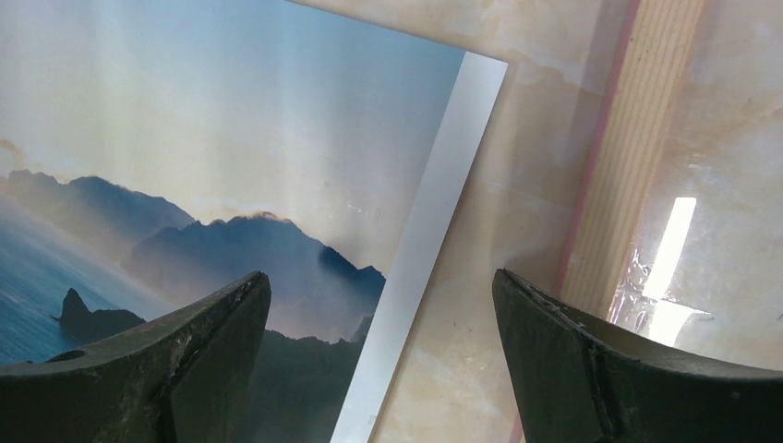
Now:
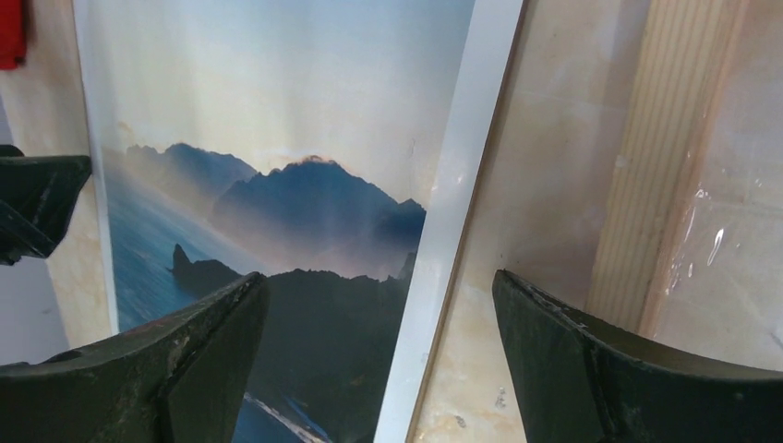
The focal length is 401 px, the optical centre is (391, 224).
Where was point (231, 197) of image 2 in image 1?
[157, 243]
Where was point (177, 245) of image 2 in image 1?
[72, 291]
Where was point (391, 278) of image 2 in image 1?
[342, 341]
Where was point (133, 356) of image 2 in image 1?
on the gripper
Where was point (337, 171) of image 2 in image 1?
[292, 230]
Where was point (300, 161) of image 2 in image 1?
[250, 216]
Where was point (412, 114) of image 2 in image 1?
[379, 186]
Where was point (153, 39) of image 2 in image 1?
[70, 57]
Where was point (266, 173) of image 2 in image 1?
[206, 222]
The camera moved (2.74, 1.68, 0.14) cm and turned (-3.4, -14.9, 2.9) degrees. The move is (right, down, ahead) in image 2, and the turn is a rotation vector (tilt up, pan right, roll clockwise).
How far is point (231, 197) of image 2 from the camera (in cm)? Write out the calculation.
Match in image 1: (157, 243)
Lens distortion: small
Without the rotation = (157, 243) rotated by (3.4, 14.9, -2.9) degrees = (282, 226)
Parallax in x = 282 − 231 = 51 px
Pixels from centre = 282 − 391 = -109 px
Depth = (focal length × move right − pixels from centre × move ahead) ÷ parallax = (401 × 2.74 − (-109) × 0.14) ÷ 51 = (1098.74 − (-15.26)) ÷ 51 = 1114 ÷ 51 = 21.8 cm
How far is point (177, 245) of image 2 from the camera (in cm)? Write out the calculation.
Match in image 1: (72, 291)
Lens distortion: small
Without the rotation = (72, 291) rotated by (3.4, 14.9, -2.9) degrees = (220, 270)
Parallax in x = 220 − 177 = 43 px
Pixels from centre = 220 − 391 = -171 px
Depth = (focal length × move right − pixels from centre × move ahead) ÷ parallax = (401 × 2.74 − (-171) × 0.14) ÷ 43 = (1098.74 − (-23.94)) ÷ 43 = 1122.68 ÷ 43 = 26.1 cm
